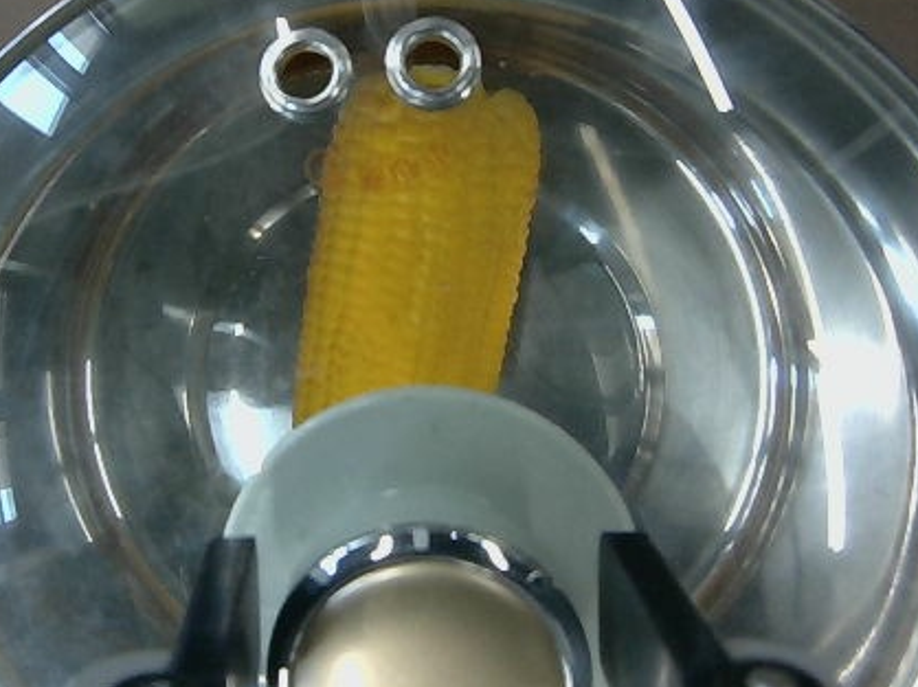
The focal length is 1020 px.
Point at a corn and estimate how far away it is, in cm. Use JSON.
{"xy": [424, 189], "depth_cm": 22.8}
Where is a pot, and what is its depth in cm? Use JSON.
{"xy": [780, 310], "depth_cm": 25.5}
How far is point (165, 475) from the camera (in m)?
0.281
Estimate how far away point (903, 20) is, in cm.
30.6
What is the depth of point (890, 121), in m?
0.193
